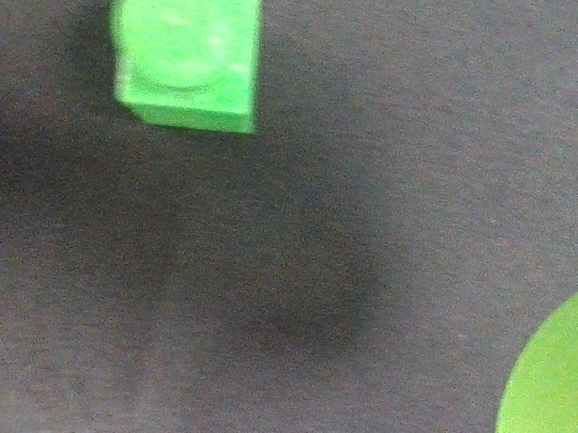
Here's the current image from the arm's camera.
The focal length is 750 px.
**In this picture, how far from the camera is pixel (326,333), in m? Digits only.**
0.217

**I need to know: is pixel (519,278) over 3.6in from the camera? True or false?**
true

